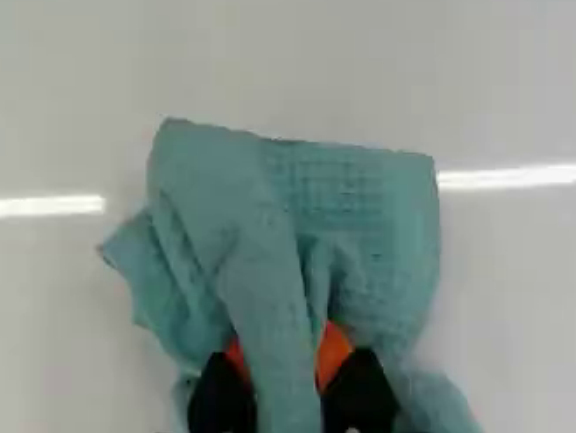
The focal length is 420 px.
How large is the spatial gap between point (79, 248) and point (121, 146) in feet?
0.20

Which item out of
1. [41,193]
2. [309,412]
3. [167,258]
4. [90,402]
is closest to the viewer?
[309,412]

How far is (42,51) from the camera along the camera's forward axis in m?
0.26

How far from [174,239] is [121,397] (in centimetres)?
9.5

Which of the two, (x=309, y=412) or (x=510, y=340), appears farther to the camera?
(x=510, y=340)

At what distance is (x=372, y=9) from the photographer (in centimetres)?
26.5

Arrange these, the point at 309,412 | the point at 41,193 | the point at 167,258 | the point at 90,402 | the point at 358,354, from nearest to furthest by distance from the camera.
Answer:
the point at 309,412 < the point at 358,354 < the point at 167,258 < the point at 90,402 < the point at 41,193

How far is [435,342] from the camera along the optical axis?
20.1cm

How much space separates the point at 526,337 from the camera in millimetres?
202

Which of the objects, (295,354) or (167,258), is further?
(167,258)

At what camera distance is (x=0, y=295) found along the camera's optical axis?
209 mm

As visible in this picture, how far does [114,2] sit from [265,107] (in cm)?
11.5

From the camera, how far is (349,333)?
0.16 m

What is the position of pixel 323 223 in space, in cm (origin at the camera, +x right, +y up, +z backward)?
(1.3, -0.3, -15.7)

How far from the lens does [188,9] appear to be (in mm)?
265

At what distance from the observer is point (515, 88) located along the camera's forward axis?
0.25 m

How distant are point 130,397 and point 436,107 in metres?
0.22

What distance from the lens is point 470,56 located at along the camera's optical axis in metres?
0.26

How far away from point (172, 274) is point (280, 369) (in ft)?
0.21

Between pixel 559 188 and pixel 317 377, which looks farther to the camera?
pixel 559 188

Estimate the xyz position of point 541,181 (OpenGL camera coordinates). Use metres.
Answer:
(0.138, 0.018, -0.230)

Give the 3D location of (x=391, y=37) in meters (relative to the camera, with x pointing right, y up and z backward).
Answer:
(0.060, 0.103, -0.259)

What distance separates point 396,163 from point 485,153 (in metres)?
0.10
